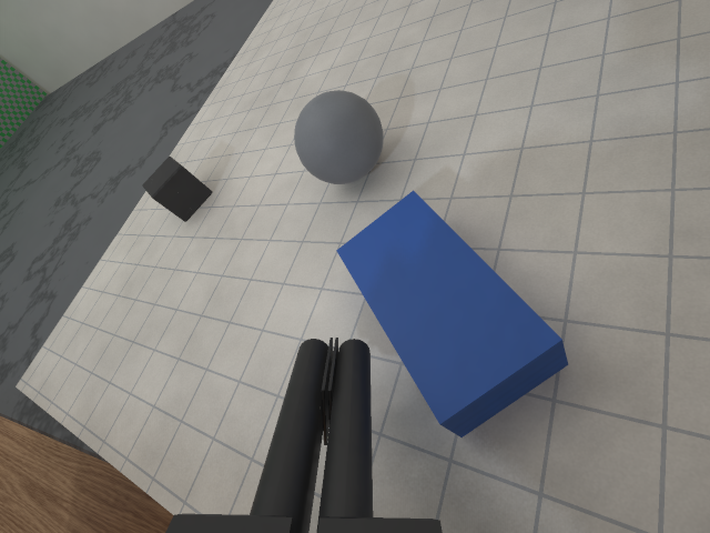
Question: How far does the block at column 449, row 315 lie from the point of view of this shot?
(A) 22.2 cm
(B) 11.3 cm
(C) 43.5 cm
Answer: (B)

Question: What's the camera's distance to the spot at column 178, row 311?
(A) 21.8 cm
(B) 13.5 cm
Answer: (A)

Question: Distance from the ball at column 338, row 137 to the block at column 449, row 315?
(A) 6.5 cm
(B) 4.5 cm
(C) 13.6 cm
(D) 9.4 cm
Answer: (D)

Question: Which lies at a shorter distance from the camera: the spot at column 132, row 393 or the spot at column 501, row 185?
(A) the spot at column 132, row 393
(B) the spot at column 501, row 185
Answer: (B)

